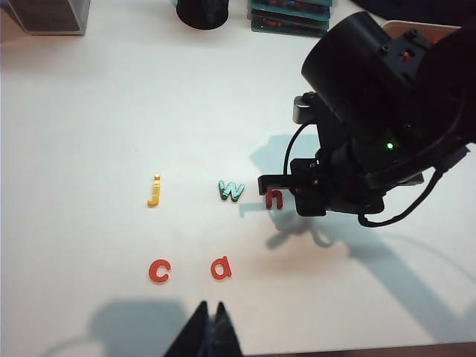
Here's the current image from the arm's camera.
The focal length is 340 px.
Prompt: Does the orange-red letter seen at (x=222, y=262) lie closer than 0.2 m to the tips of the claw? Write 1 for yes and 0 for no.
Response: 0

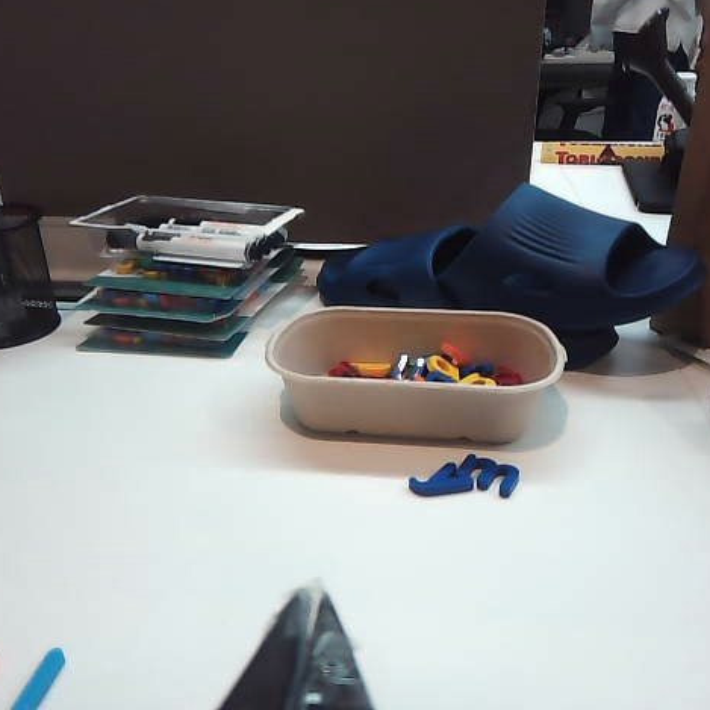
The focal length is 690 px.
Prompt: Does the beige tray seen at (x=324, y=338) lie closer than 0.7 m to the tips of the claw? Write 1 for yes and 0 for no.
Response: 1

